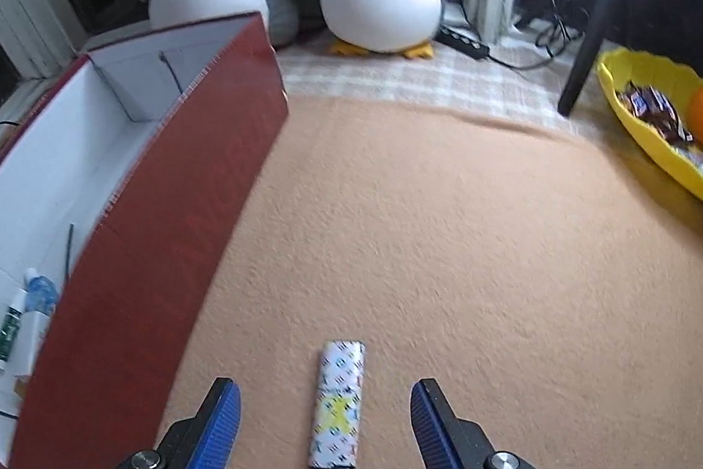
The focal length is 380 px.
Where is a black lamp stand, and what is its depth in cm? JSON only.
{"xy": [589, 43], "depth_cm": 21.7}
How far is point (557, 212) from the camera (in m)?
0.228
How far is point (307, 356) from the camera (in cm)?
21.1
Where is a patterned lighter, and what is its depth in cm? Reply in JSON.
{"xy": [338, 409], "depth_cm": 18.6}
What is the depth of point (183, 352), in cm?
22.0
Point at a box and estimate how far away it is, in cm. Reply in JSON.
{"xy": [174, 229], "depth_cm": 19.2}
